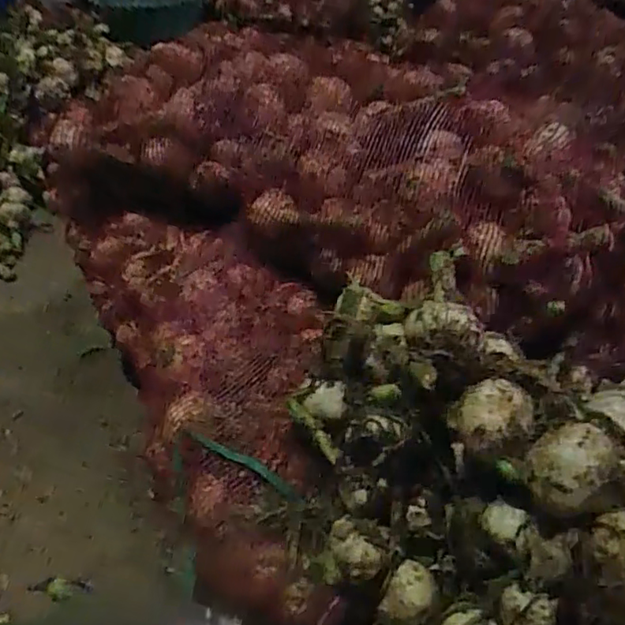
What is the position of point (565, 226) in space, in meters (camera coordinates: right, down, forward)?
(0.239, -0.081, 0.528)

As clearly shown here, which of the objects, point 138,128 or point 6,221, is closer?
point 138,128

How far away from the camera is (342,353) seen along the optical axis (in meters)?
0.491

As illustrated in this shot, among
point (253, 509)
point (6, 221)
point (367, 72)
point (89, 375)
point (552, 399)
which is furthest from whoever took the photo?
point (6, 221)

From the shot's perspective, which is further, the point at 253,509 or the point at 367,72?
the point at 367,72

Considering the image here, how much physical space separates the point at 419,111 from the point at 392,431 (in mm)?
344

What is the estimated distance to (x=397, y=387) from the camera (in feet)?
1.599

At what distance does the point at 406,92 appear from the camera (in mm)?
632

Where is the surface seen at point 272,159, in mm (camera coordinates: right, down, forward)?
(-47, -183, 674)

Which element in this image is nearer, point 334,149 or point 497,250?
point 497,250

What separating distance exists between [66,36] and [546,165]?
1523mm

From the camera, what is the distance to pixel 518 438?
0.388 m

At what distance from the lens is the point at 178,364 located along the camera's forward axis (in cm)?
58.3

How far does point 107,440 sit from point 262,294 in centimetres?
28.7

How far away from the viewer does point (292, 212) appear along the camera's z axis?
61.3cm

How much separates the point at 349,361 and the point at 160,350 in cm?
22.1

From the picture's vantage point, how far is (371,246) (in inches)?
22.80

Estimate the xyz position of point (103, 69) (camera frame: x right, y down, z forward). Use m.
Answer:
(-0.532, -0.621, 1.454)

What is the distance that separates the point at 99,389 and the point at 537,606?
2.225 ft

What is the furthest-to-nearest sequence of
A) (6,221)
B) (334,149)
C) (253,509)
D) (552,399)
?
(6,221)
(334,149)
(253,509)
(552,399)

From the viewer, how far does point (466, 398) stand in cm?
40.4

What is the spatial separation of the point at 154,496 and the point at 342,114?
0.487 m

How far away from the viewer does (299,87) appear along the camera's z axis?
0.667 metres
